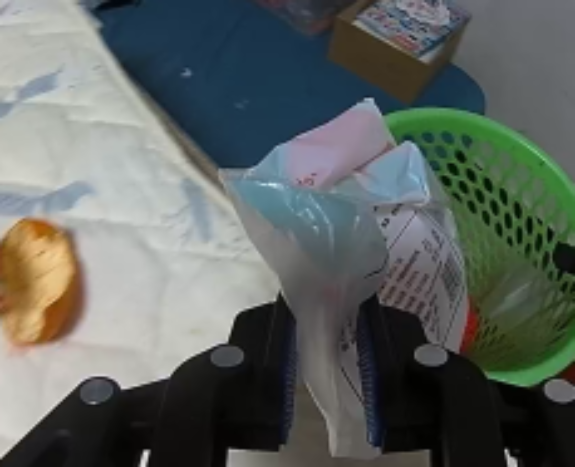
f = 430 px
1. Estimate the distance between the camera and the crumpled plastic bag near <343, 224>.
10.5cm, roughly.
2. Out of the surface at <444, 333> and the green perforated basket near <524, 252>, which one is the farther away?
Looks like the green perforated basket near <524, 252>.
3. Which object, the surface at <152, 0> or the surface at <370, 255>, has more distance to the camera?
The surface at <152, 0>, by depth.
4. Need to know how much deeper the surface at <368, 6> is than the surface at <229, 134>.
The gap is 12.5cm.
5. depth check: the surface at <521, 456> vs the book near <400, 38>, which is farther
Probably the book near <400, 38>.
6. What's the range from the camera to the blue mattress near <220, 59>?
Roughly 79.0cm.
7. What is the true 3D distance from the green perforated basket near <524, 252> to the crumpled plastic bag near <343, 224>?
Looks like 39.8cm.
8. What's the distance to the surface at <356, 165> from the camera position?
It's roughly 12.3cm from the lens.
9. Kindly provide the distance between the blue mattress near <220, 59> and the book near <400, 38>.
Roughly 37.0cm in a straight line.
